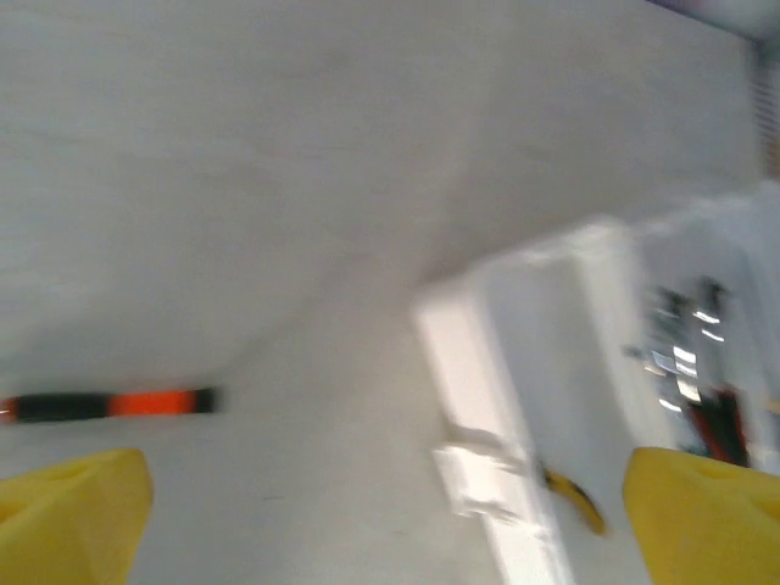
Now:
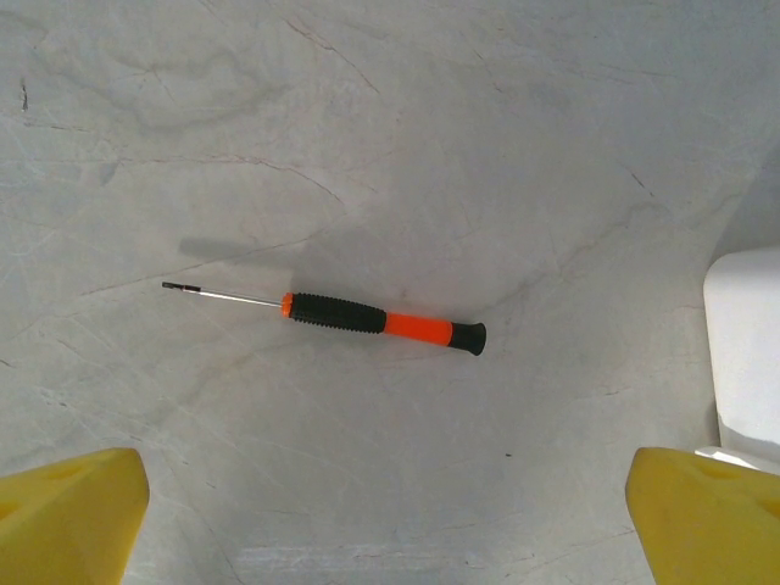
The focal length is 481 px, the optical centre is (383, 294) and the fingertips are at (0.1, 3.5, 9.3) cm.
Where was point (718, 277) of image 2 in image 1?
[423, 303]
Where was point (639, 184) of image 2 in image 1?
[341, 240]
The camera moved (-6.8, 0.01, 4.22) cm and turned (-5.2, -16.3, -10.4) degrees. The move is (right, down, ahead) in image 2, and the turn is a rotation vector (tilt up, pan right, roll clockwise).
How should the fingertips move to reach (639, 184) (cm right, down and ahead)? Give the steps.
In image 1: (341, 240)
Lens distortion: small
Without the rotation = (341, 240) rotated by (5.2, 16.3, 10.4) degrees = (494, 199)
Parallax in x = 494 − 639 = -145 px
Pixels from centre = 494 − 383 = 111 px
Depth = (focal length × move right − pixels from centre × move ahead) ÷ parallax = (481 × (-6.8) − 111 × 4.22) ÷ (-145) = (-3270.8 − 468.42) ÷ (-145) = -3739.22 ÷ (-145) = 25.8 cm
Right of the camera ≈ 13.9 cm
Down from the camera ≈ -6.0 cm
From the fingertips = (right, down, depth) − fingertips = (13.9, -6.0, 25.8) − (0.1, 3.5, 9.3) = (13.8, -9.5, 16.5) cm
If I closed now, would that point be between the fingertips? no
